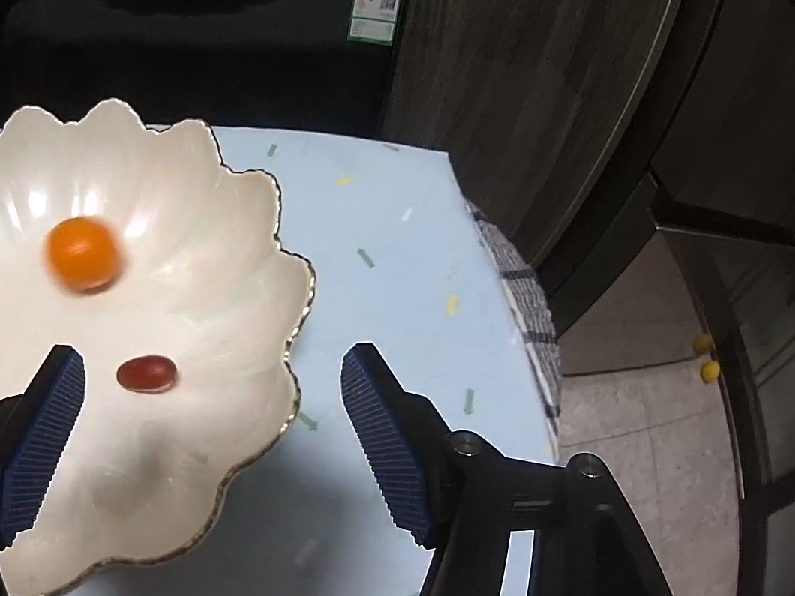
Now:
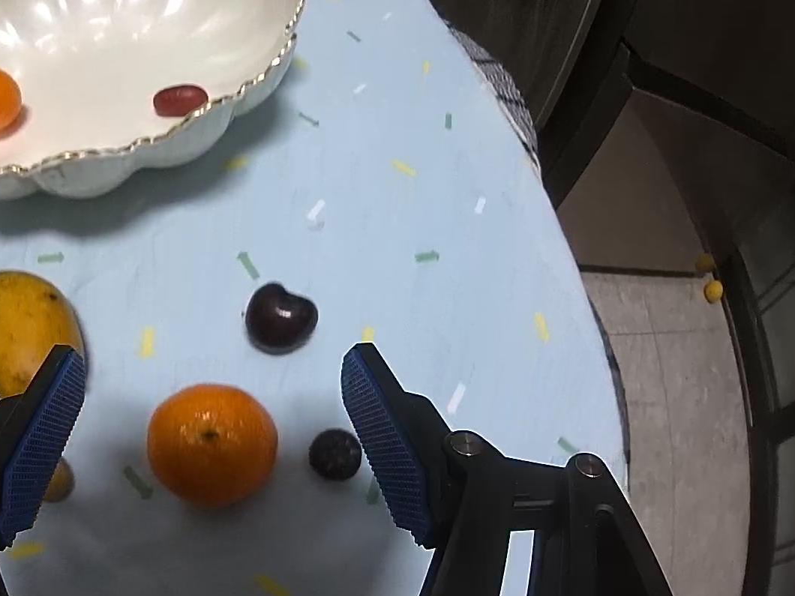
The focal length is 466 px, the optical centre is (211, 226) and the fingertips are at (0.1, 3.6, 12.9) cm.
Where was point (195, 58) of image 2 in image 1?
[167, 312]
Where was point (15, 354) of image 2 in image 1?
out of view
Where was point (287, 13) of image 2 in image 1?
[296, 285]
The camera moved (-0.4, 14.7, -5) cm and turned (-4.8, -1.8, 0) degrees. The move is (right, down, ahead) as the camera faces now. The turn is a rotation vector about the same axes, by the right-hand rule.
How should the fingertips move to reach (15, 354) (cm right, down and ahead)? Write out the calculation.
Same point in image 1: out of view, so can't triangulate
Depth: about 16.5 cm
Right of the camera: about -7.6 cm
Down from the camera: about 5.0 cm
Offset = (right, down, depth) - fingertips = (-7.6, 5.0, 16.5) - (0.1, 3.6, 12.9) = (-7.7, 1.4, 3.6) cm
Would the fingertips close on that exact spot? no
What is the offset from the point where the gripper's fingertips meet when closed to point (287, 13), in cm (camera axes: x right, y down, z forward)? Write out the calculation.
Same point in image 1: (296, 285)
Lens distortion: too large to triangulate
Depth: about 25.4 cm
Right of the camera: about 4.5 cm
Down from the camera: about -12.7 cm
Offset = (right, down, depth) - fingertips = (4.5, -12.7, 25.4) - (0.1, 3.6, 12.9) = (4.4, -16.3, 12.5) cm
Would the fingertips close on that exact spot? no
